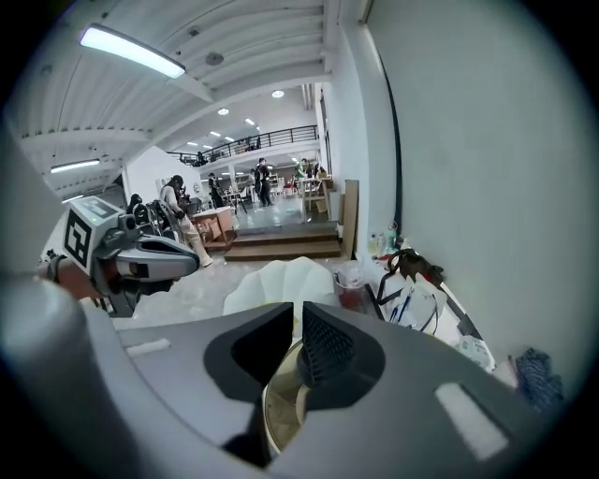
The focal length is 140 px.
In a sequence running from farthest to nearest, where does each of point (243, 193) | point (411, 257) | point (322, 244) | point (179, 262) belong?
point (243, 193) > point (322, 244) > point (411, 257) > point (179, 262)

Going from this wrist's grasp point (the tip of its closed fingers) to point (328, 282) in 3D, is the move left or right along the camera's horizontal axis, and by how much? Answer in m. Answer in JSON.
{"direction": "right", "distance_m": 0.185}

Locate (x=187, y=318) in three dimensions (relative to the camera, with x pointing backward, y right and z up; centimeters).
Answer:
(-112.9, -115.9, -87.5)

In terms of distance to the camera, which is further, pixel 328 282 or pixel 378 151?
pixel 378 151

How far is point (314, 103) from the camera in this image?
317.4cm

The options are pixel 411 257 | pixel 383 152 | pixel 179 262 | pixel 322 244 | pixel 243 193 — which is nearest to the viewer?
pixel 179 262

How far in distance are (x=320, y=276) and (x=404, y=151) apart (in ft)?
3.65

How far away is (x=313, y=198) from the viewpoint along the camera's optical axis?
238.4 cm

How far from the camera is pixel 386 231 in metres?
1.11

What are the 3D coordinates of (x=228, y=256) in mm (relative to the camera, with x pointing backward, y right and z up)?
(-2143, -1129, -355)

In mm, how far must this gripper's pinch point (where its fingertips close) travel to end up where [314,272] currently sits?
871

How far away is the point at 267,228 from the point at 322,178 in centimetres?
132.8

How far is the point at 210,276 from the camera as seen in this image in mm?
1820

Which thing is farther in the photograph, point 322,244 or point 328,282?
point 322,244

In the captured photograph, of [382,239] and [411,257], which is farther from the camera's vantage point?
[382,239]

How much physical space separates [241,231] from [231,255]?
2.332ft

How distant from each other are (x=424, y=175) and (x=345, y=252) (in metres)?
1.41

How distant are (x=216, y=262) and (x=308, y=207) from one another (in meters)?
2.36

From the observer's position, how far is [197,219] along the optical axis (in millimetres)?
2346

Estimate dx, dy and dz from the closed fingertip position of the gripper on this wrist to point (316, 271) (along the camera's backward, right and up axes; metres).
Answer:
(-0.827, 0.128, -0.196)

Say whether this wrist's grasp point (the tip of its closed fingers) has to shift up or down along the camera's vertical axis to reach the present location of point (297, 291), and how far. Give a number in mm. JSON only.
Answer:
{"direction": "down", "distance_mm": 356}

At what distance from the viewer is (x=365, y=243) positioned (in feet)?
4.20

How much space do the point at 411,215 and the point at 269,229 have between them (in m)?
2.20

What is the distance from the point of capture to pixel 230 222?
101.58 inches

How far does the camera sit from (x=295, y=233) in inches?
93.54

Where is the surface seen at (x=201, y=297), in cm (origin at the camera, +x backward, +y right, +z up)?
(-142.0, -115.7, -75.4)

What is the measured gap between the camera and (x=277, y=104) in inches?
128.51
